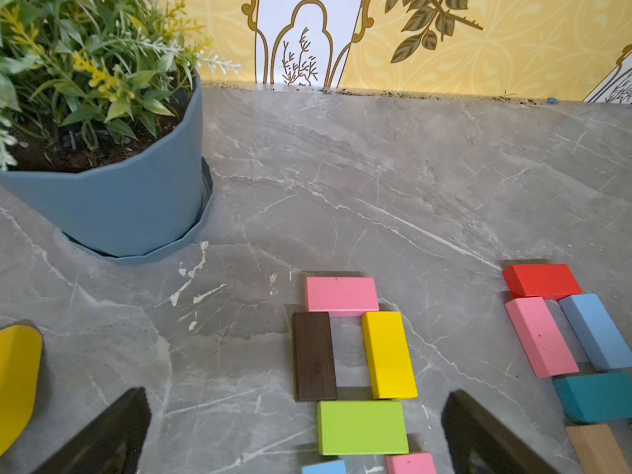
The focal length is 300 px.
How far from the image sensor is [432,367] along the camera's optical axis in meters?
0.258

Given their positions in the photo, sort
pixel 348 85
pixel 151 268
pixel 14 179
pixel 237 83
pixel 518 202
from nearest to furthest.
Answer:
pixel 14 179
pixel 151 268
pixel 518 202
pixel 237 83
pixel 348 85

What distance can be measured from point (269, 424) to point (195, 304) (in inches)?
4.05

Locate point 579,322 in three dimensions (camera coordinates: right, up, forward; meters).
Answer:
(0.234, -0.071, 0.295)

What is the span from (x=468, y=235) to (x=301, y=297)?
0.634 feet

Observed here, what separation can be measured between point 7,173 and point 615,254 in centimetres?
52.7

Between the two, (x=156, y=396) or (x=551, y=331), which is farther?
(x=551, y=331)

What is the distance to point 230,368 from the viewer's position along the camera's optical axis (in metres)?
0.226

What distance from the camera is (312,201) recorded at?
31.9 centimetres

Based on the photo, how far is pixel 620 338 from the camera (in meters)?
0.287

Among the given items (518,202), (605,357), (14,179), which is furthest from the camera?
(518,202)

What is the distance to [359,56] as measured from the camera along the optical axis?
42.2 cm

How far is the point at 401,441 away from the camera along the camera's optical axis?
0.701 feet

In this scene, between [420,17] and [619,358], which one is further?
[420,17]

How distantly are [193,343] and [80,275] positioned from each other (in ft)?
0.364

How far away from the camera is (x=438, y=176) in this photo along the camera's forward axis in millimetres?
373

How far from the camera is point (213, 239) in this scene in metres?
0.275

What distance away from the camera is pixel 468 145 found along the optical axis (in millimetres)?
411

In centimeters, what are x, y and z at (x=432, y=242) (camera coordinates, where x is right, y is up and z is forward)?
(11.7, -0.5, 32.2)

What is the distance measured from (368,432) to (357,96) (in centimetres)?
37.6

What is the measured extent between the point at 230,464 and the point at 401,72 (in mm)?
481

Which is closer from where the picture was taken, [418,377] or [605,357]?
[418,377]

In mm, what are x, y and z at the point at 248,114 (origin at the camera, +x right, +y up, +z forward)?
(-85, 143, 368)
